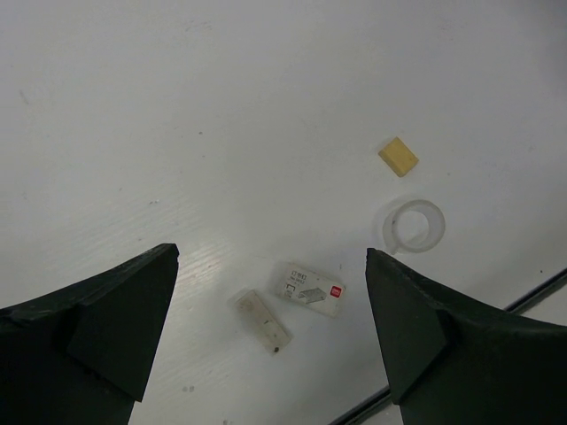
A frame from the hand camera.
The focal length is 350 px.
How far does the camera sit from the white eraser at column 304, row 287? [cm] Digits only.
29.5
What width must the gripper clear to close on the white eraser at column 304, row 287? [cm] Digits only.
2.8
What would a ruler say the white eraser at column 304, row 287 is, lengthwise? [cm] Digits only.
5.2
